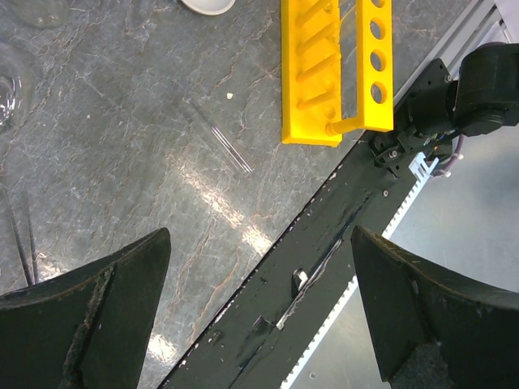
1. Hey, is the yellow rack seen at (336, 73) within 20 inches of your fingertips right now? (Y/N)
Y
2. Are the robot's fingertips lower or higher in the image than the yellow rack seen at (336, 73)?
lower
